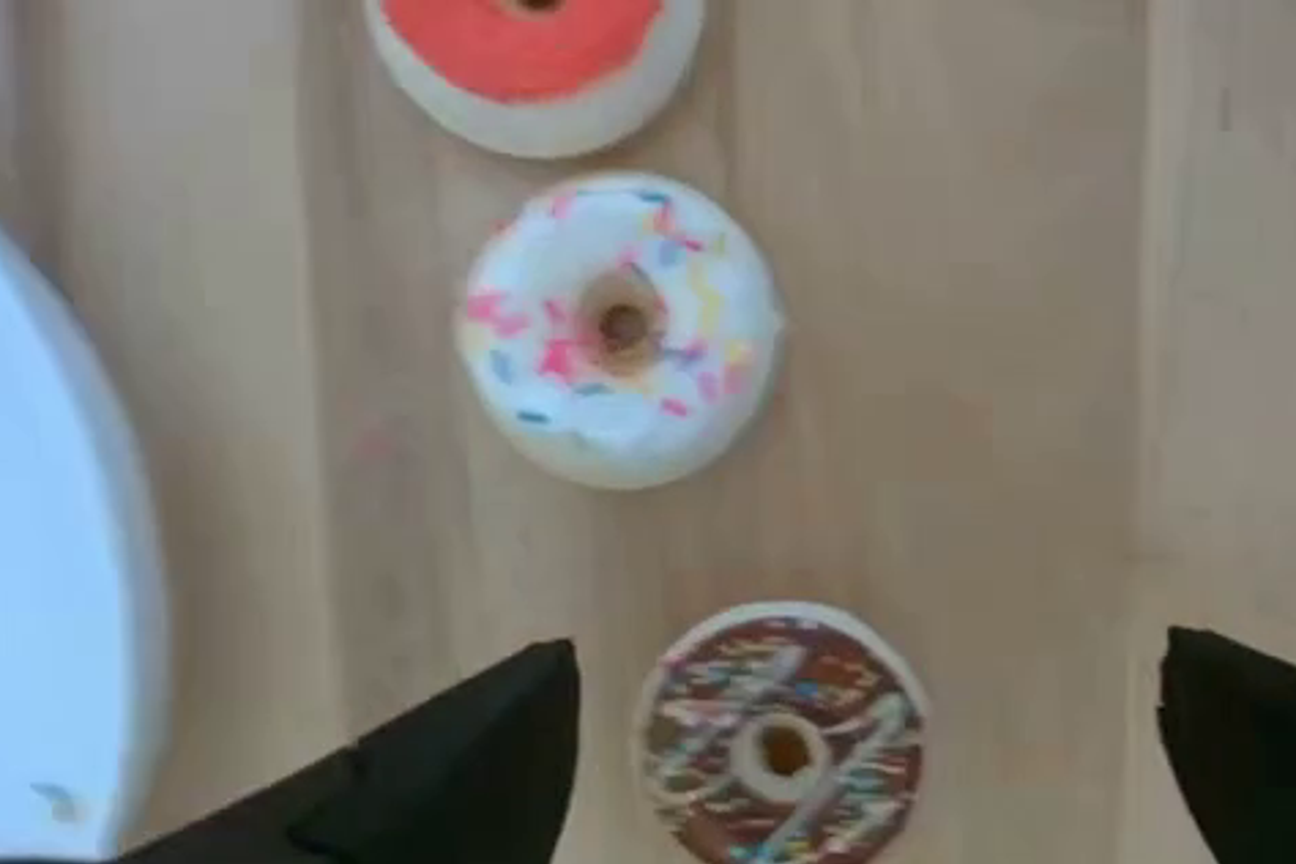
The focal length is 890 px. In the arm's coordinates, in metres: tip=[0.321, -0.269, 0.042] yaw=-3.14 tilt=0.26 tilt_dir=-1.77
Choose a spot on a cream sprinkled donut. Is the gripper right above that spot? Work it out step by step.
Cream sprinkled donut: pixel (622, 326)
Where the gripper would land: (832, 596)
Error right in the image ≈ -0.034 m
Error up in the image ≈ 0.043 m
Image right, in the arm's axes = (cos(yaw), sin(yaw)) = (cos(-3.14), sin(-3.14)) = (-1.000, -0.002)
Image up, in the arm's axes = (-sin(yaw), cos(yaw)) = (0.002, -1.000)
Move = error right × image right + error up × image up = -0.034 × (-1.000, -0.002) + 0.043 × (0.002, -1.000) = (0.034, -0.043) m
Target = tip + move = (0.321, -0.269) + (0.034, -0.043) = (0.355, -0.312) m
Length of the move = √(0.034² + (-0.043)²) = 0.055 m
Lined up (within 0.02 m)? 0.055 ≥ 0.02, so no
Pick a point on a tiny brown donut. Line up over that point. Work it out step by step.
Tiny brown donut: pixel (780, 745)
Where the gripper would land: (832, 596)
Error right in the image ≈ -0.009 m
Error up in the image ≈ -0.025 m
Image right, in the arm's axes = (cos(yaw), sin(yaw)) = (cos(-3.14), sin(-3.14)) = (-1.000, -0.002)
Image up, in the arm's axes = (-sin(yaw), cos(yaw)) = (0.002, -1.000)
Move = error right × image right + error up × image up = -0.009 × (-1.000, -0.002) + (-0.025) × (0.002, -1.000) = (0.009, 0.025) m
Target = tip + move = (0.321, -0.269) + (0.009, 0.025) = (0.330, -0.244) m
Length of the move = √(0.009² + 0.025²) = 0.027 m
Already lined up (within 0.02 m)? 0.027 ≥ 0.02, so no
